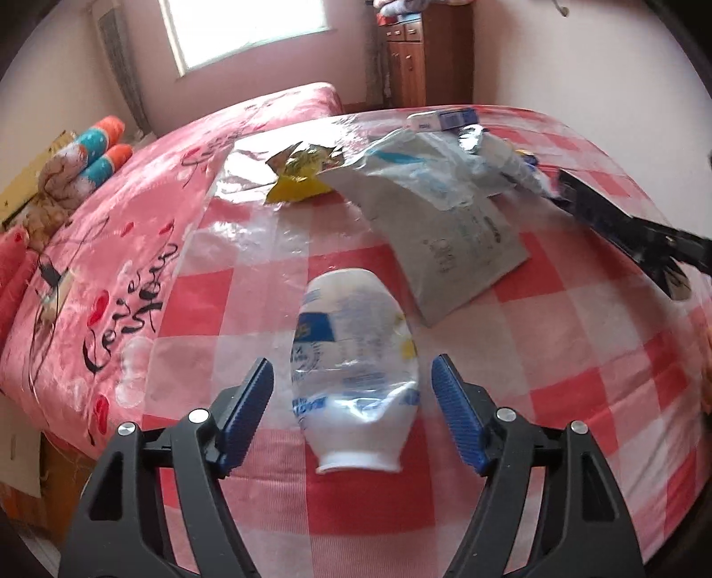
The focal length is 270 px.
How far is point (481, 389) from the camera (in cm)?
8.5
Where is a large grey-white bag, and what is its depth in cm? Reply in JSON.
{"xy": [450, 227], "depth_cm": 14.3}
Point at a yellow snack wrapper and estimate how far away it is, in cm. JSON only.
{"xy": [298, 178], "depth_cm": 20.7}
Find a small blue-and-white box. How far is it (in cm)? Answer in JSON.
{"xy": [444, 120], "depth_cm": 24.3}
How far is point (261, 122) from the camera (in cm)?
74.5
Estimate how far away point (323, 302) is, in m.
0.121
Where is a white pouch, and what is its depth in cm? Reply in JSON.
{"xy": [353, 379], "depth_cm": 10.5}
